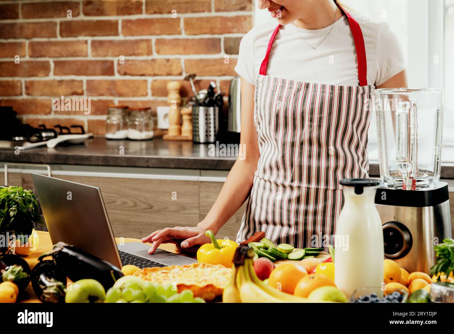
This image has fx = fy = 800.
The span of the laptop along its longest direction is 0.38 meters.
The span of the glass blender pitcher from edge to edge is 0.15 meters.
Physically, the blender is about 0.41 meters in length.
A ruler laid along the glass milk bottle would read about 0.22 meters.
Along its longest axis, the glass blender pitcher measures 0.23 meters.
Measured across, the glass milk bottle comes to 0.09 meters.
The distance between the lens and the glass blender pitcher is 1.89 meters.
